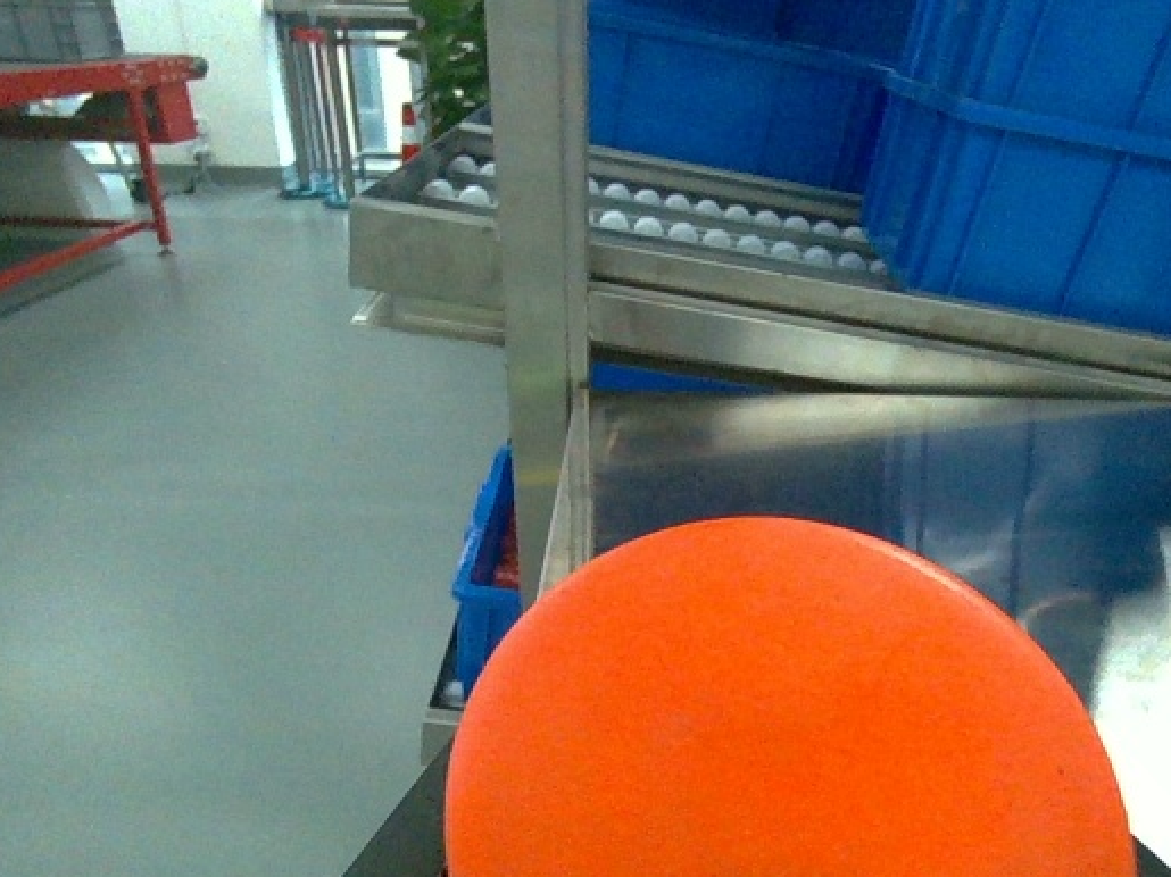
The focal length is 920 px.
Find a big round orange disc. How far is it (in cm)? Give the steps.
Position in the image: (783, 803)
Opposite edges: (449, 786), (1115, 786)
Apparent span = 1115 - 449 = 666 px
True span ≈ 4.8 cm
Depth = focal length * true span / apparent span = 920 * 4.8 / 666 = 6.6 cm
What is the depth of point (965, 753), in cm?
6.4
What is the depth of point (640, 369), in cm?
76.5
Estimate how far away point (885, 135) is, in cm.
97.0
